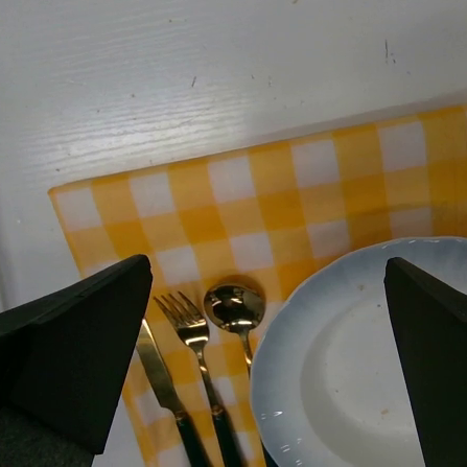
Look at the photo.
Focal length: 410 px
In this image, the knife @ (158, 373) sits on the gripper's left.
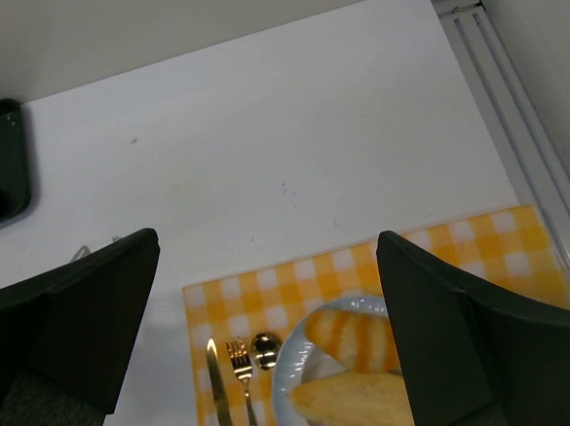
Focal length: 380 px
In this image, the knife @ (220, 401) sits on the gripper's left.
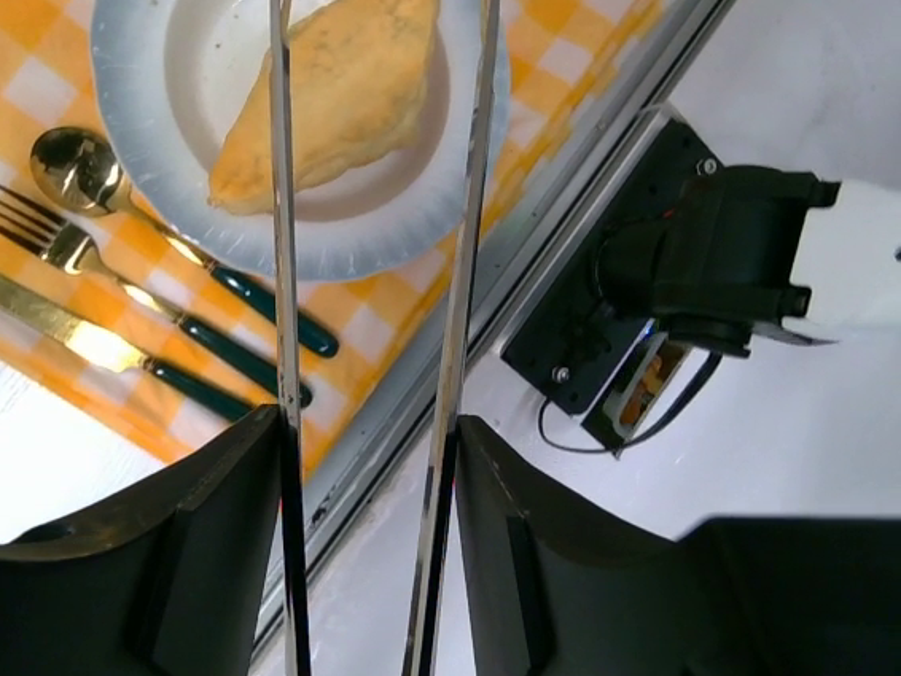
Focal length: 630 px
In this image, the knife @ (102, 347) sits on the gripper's left.
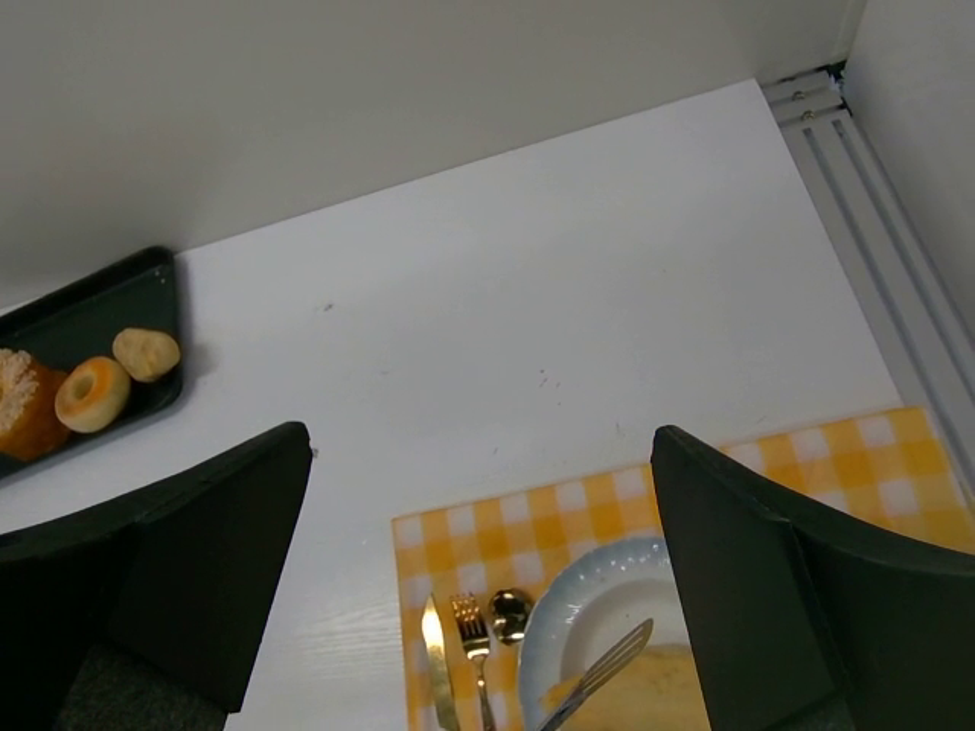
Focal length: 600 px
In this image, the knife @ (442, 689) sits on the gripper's left.
